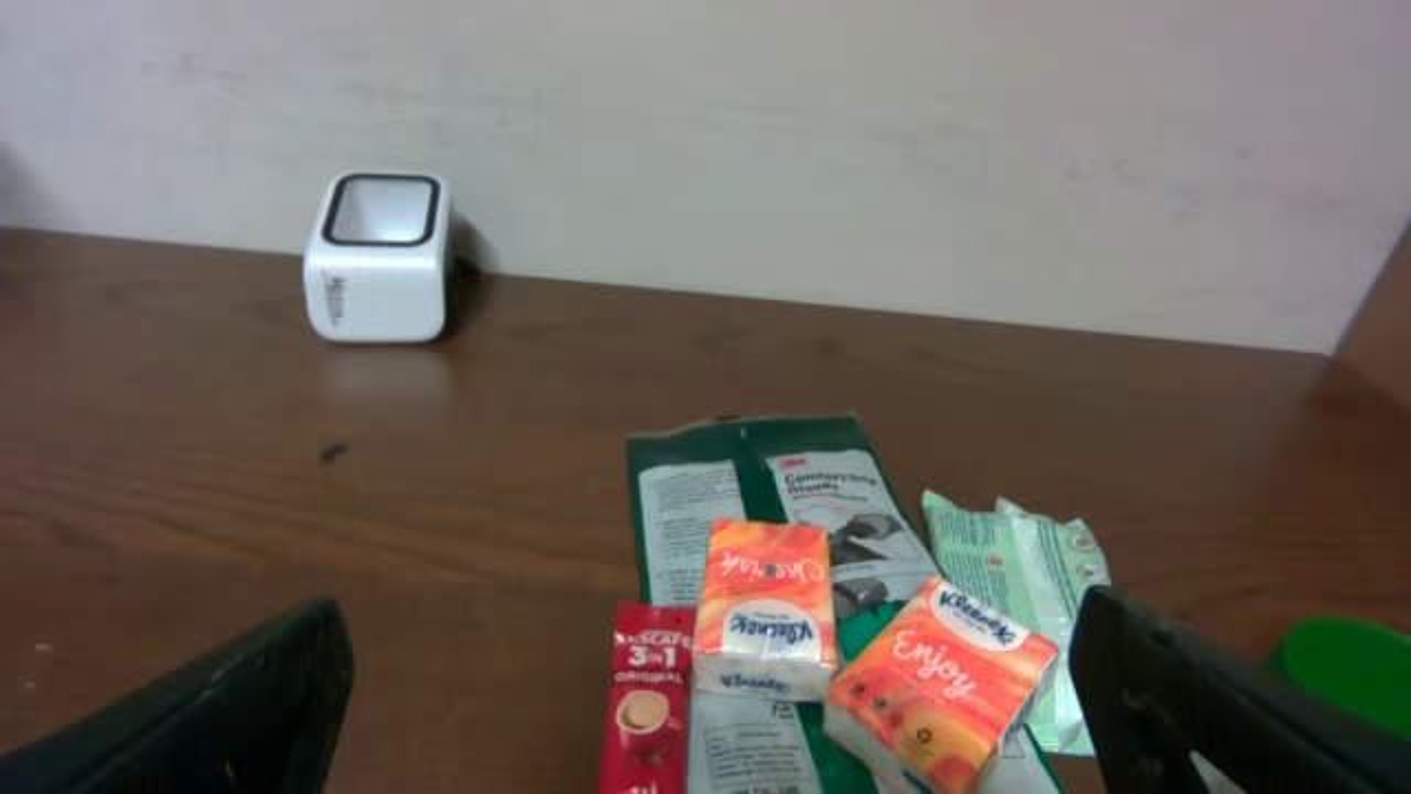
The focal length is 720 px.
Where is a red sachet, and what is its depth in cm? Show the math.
Pixel: (649, 704)
Edges: (612, 697), (689, 703)
Size in the image = √((689 − 612)² + (703 − 697)²) = 77 px
Physical size ≈ 2.8 cm
Distance from the camera = focal length × physical size ÷ size in the image = 720 × 2.8 ÷ 77 = 26.2 cm
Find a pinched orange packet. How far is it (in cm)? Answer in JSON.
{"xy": [933, 695], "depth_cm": 23.7}
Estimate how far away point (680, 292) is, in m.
0.619
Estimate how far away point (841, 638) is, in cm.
29.0
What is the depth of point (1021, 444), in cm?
45.9
